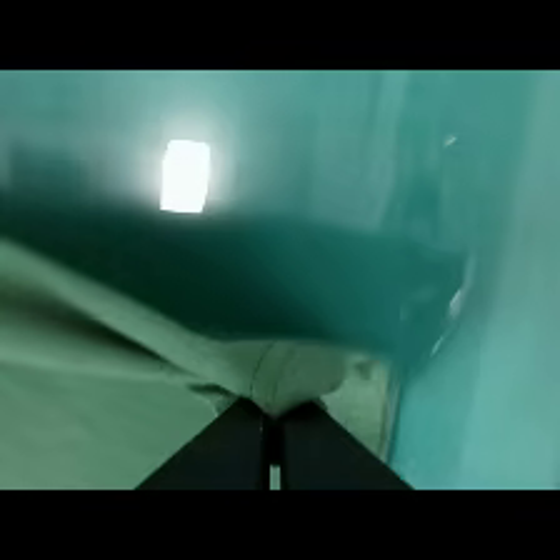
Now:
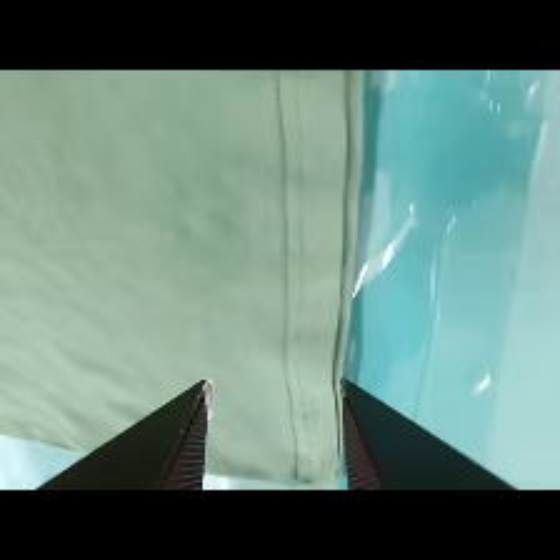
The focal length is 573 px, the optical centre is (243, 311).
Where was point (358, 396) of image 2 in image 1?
on the gripper
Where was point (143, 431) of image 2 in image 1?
on the gripper
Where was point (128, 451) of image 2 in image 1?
on the gripper
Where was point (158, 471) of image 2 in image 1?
on the gripper
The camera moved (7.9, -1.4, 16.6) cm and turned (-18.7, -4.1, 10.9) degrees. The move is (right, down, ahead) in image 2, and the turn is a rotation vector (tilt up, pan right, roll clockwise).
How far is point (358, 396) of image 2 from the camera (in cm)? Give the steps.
Same point in image 1: it moves with the camera, so can't triangulate
Estimated depth: about 16.3 cm
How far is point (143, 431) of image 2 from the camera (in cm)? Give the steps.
Same point in image 1: it moves with the camera, so can't triangulate
Estimated depth: about 12.7 cm
